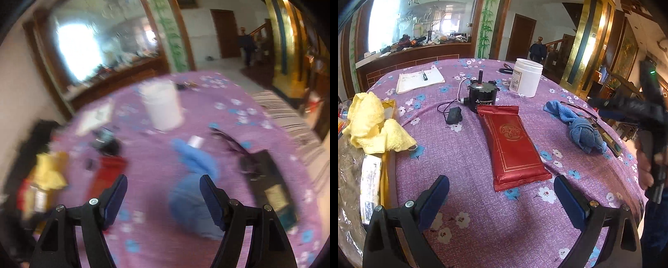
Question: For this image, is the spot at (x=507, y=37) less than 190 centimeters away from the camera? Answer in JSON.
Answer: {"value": false}

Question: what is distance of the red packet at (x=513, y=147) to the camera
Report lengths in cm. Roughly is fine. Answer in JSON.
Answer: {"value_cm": 19}

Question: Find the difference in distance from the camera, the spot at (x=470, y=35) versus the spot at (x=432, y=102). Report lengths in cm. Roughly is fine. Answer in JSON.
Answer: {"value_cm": 66}

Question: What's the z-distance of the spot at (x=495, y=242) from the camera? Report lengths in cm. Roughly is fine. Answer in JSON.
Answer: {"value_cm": 10}

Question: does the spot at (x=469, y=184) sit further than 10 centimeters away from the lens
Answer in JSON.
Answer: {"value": true}

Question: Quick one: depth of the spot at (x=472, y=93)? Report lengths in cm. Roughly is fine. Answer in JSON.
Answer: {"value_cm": 25}

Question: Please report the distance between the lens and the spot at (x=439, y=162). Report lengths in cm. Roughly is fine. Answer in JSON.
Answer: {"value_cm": 17}

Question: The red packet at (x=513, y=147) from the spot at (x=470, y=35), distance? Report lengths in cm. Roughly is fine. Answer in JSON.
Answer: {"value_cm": 125}

